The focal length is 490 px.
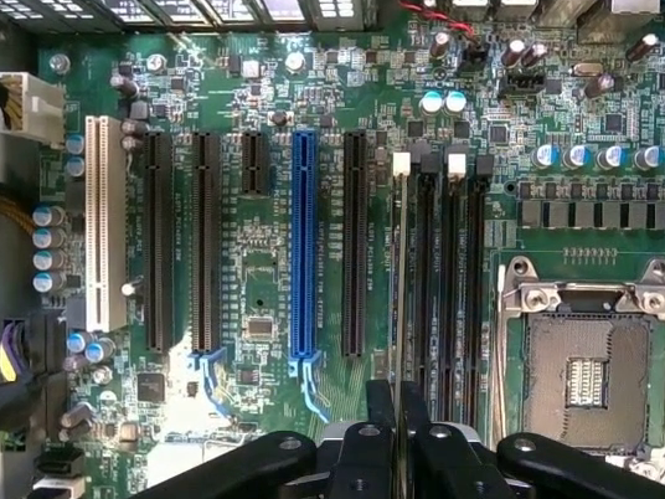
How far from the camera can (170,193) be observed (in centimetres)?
20.4

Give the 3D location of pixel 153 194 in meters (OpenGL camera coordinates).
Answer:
(-0.072, 0.022, -0.200)

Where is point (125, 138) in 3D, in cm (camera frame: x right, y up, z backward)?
(-8.2, 4.4, -19.7)

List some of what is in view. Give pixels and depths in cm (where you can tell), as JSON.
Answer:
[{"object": "ram", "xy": [396, 292]}, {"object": "open processor socket", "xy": [588, 379], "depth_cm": 19.4}, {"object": "white latch", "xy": [401, 164], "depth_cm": 18.0}]

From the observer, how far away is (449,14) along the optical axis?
0.611 feet

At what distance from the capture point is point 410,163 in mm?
192

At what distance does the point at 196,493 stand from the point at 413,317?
0.424ft

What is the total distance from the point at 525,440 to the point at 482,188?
0.361 ft

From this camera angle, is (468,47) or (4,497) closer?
(468,47)

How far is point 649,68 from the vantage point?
18.7cm

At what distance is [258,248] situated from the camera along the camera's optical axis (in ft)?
0.677

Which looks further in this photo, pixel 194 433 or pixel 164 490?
pixel 194 433

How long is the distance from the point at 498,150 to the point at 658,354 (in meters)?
0.106

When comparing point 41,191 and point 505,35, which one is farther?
point 41,191

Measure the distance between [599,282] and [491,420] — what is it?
0.234 feet

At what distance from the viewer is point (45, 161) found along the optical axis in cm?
21.3

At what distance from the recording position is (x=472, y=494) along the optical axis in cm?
8.0

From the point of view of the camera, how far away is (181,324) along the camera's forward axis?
21.0cm
